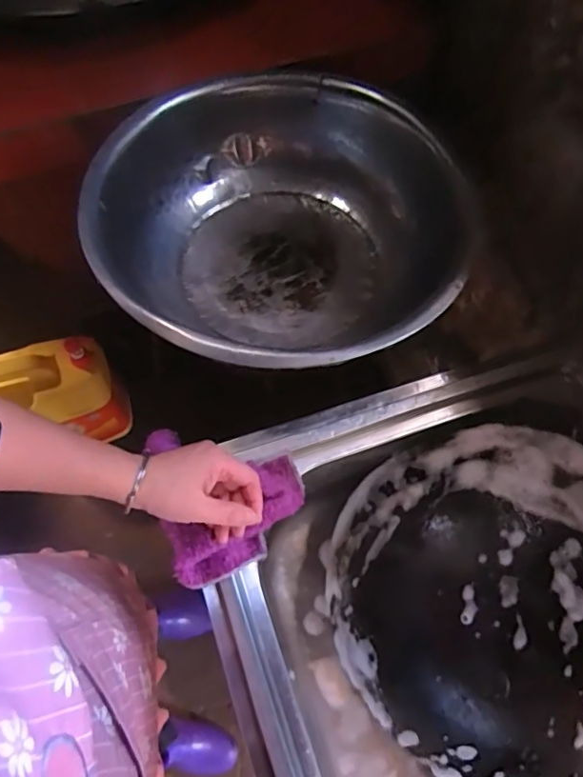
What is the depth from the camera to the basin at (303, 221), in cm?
60.2
